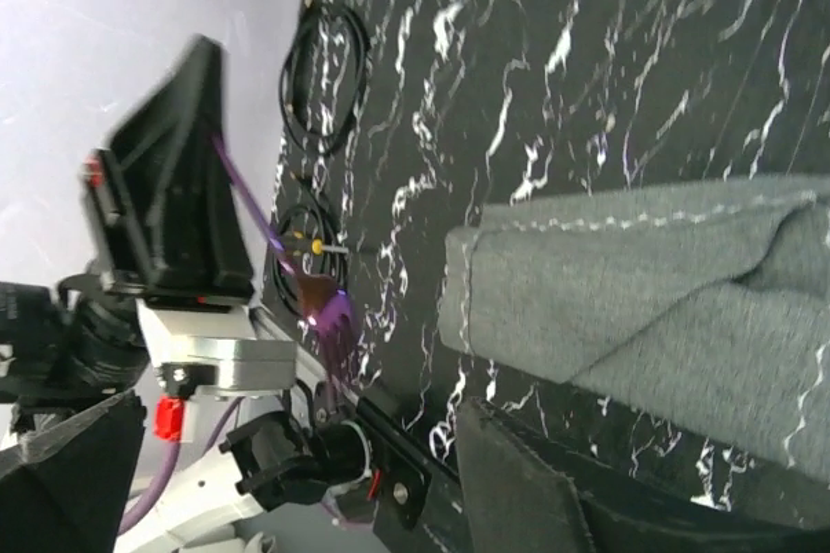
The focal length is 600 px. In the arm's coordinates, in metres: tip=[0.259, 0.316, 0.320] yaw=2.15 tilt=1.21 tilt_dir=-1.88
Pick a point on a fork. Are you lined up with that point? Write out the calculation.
Fork: at (326, 306)
Going straight down, the gripper lands at: (778, 351)
Error right in the picture ~ -0.071 m
Error up in the picture ~ 0.023 m
Picture right, in the arm's axes = (cos(yaw), sin(yaw)) = (cos(2.15), sin(2.15)) = (-0.547, 0.837)
Picture up, in the arm's axes = (-sin(yaw), cos(yaw)) = (-0.837, -0.547)
Move = error right * picture right + error up * picture up = -0.071 * (-0.547, 0.837) + 0.023 * (-0.837, -0.547) = (0.020, -0.072) m
New position = tip + move = (0.259, 0.316) + (0.020, -0.072) = (0.279, 0.244) m
Length of the move = sqrt(0.020**2 + (-0.072)**2) = 0.075 m
Lined up (within 0.02 m)? 0.075 >= 0.02, so no
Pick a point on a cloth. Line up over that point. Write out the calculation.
Cloth: at (691, 296)
Going straight down, the gripper lands at: (778, 351)
Error right in the picture ~ -0.042 m
Error up in the picture ~ 0.027 m
Picture right, in the arm's axes = (cos(yaw), sin(yaw)) = (cos(2.15), sin(2.15)) = (-0.547, 0.837)
Picture up, in the arm's axes = (-sin(yaw), cos(yaw)) = (-0.837, -0.547)
Move = error right * picture right + error up * picture up = -0.042 * (-0.547, 0.837) + 0.027 * (-0.837, -0.547) = (0.000, -0.050) m
New position = tip + move = (0.259, 0.316) + (0.000, -0.050) = (0.259, 0.266) m
Length of the move = sqrt(0.000**2 + (-0.050)**2) = 0.050 m
Lined up already (within 0.02 m)? 0.050 >= 0.02, so no
